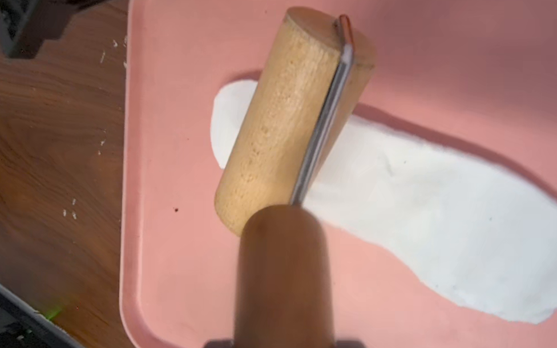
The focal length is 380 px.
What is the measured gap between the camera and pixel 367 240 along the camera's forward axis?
236mm

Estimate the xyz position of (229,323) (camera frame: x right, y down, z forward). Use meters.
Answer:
(-0.036, 0.098, 0.282)

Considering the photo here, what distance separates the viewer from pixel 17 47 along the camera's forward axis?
188 mm

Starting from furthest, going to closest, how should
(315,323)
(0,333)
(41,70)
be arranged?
(0,333) → (41,70) → (315,323)

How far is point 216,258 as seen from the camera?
0.279 meters

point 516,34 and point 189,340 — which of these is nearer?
point 516,34

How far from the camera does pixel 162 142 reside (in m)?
0.284

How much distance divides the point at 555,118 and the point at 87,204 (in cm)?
32.8

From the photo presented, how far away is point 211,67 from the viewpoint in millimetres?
261

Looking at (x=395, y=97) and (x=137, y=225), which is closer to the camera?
(x=395, y=97)

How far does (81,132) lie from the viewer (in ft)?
1.030

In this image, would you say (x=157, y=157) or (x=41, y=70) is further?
(x=41, y=70)

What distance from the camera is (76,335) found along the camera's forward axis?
1.129 ft

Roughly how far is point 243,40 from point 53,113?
0.628ft

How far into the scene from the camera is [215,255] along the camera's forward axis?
278 millimetres

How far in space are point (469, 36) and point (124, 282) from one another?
28.4 cm

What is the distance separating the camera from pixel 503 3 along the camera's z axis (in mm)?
199

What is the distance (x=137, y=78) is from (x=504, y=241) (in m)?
0.255

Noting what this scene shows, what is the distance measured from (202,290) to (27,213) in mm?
198

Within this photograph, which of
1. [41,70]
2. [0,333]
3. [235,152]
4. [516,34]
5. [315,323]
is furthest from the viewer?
[0,333]

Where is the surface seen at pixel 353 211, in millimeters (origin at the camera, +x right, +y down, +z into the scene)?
(44, 20, 234)

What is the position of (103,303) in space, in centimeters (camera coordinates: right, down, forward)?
(-15.0, 10.2, 32.8)

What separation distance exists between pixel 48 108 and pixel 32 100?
0.023 meters
